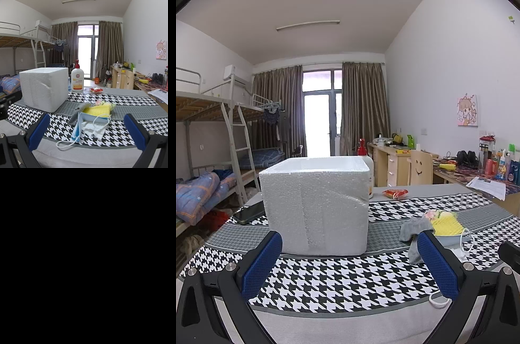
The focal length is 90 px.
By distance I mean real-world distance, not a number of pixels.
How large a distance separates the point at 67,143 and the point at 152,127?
296 millimetres

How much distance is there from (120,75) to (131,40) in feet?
5.167

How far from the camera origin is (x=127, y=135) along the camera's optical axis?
0.688 feet

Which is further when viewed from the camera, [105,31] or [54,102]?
[105,31]

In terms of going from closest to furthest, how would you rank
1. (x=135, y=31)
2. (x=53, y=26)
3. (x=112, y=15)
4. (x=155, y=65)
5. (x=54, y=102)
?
(x=54, y=102)
(x=155, y=65)
(x=135, y=31)
(x=112, y=15)
(x=53, y=26)

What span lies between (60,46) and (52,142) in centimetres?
309.6

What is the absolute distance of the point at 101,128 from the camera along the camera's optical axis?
0.229 m

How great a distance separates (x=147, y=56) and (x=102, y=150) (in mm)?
1926

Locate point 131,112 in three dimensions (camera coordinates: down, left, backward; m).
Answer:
(0.122, -0.206, -0.328)

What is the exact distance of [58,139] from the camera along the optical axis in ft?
0.656

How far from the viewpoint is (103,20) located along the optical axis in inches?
123.80

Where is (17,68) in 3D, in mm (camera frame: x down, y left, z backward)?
(-518, 2137, -2214)

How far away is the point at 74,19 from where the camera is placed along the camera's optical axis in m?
3.348

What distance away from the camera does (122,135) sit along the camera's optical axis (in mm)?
212

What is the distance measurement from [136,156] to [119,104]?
288 mm

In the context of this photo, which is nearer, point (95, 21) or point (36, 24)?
point (36, 24)

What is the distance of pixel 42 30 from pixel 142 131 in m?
4.289

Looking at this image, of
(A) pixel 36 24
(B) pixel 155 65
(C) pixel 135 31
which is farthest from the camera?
(A) pixel 36 24

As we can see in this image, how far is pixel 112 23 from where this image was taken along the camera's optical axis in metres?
3.088

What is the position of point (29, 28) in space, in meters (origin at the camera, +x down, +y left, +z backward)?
(-2.060, 2.006, -2.313)

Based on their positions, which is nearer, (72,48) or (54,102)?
(54,102)

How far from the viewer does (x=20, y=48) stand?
219.8 centimetres

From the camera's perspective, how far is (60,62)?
12.921 feet
